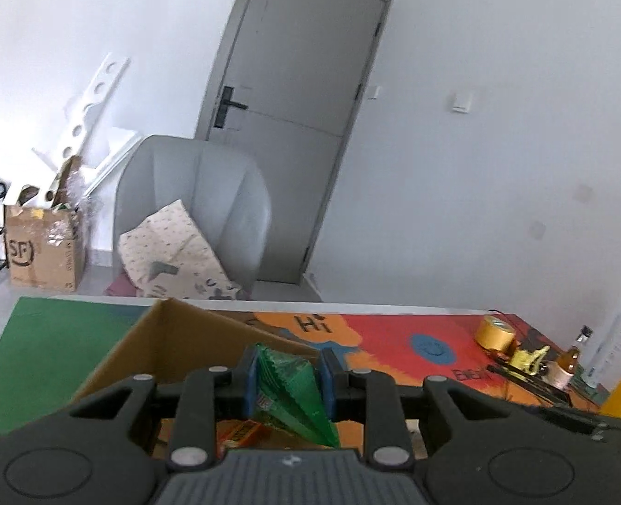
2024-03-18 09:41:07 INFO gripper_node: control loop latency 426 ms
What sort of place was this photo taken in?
An indoor room with white walls

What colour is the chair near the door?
The chair is grey.

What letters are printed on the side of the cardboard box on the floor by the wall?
SF

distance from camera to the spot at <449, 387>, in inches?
The spot at <449, 387> has a depth from the camera of 3.5 inches.

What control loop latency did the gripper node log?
426 ms

